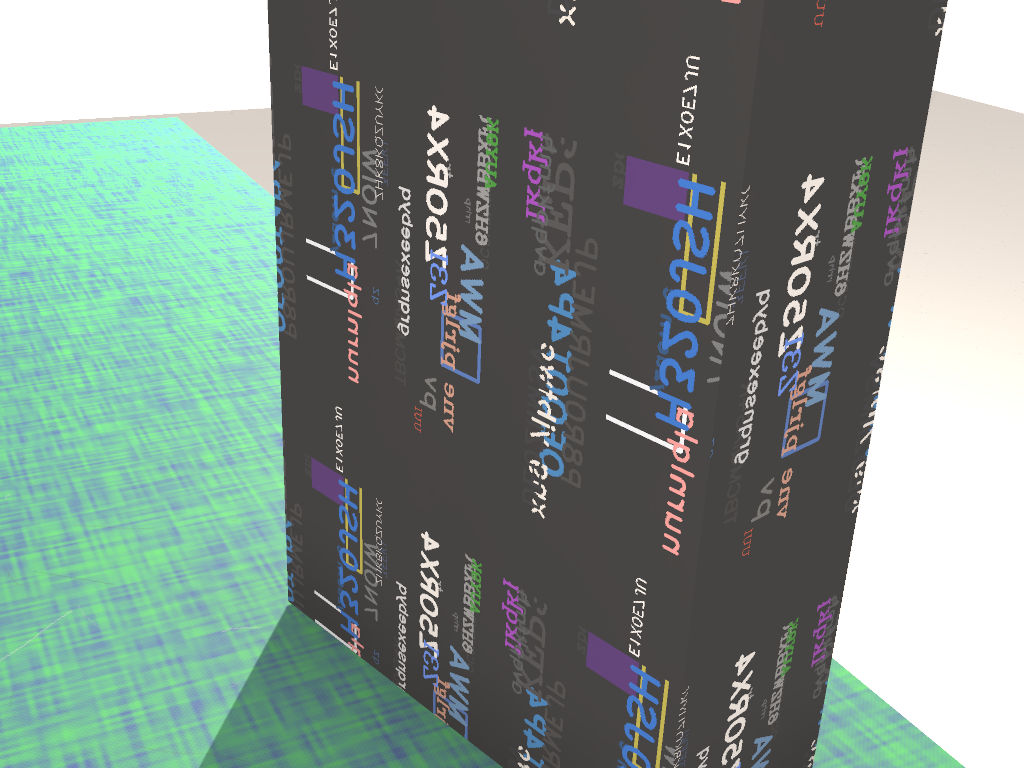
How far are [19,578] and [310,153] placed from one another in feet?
0.571

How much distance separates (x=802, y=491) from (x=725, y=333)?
0.057m

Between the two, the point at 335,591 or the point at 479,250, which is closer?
the point at 479,250

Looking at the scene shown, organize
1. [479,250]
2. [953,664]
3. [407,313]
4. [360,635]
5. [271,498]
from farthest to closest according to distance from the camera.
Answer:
[953,664], [271,498], [360,635], [407,313], [479,250]

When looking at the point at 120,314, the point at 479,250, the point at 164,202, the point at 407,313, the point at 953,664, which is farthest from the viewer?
the point at 953,664

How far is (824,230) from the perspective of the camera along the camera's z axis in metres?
0.244

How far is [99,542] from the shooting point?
413 mm

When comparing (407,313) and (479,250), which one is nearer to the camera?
(479,250)

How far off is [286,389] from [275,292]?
29.2 centimetres

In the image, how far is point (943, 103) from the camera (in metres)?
5.499

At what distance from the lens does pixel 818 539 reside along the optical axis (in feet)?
0.935

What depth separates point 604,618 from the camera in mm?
277

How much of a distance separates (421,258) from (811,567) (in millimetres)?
114

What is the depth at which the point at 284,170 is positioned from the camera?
0.327 meters

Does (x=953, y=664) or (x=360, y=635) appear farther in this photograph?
(x=953, y=664)

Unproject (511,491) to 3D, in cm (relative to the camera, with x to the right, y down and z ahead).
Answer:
(0.0, 2.5, 29.1)

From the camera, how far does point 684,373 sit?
242 mm

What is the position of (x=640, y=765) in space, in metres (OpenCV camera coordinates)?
(0.029, 0.085, 0.281)

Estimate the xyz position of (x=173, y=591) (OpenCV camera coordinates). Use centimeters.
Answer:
(-10.5, 6.4, 38.9)

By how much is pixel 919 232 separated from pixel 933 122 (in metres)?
1.672

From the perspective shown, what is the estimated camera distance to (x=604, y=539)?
271mm

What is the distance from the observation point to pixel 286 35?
0.311 meters

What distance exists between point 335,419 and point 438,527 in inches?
1.80
